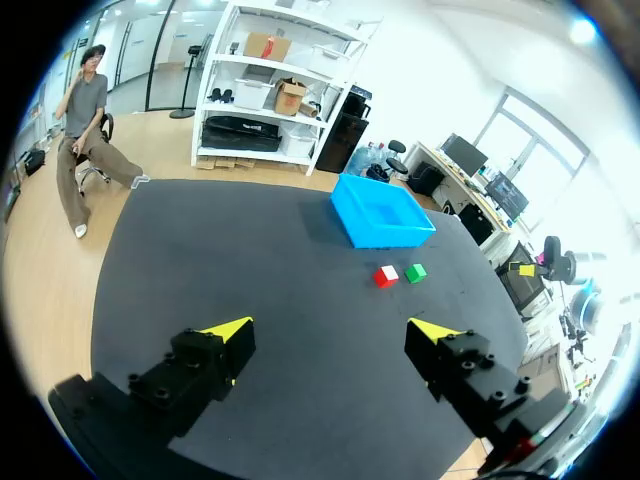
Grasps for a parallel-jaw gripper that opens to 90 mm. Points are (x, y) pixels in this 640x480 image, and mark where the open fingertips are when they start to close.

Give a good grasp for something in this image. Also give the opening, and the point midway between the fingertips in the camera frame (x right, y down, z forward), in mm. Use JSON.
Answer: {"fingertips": [[373, 268], [393, 290]], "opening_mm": 58, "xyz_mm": [101, 66, 384]}

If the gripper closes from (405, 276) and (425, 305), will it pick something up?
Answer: No

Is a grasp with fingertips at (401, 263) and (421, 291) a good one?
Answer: Yes

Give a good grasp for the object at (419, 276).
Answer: [[405, 268], [416, 285]]

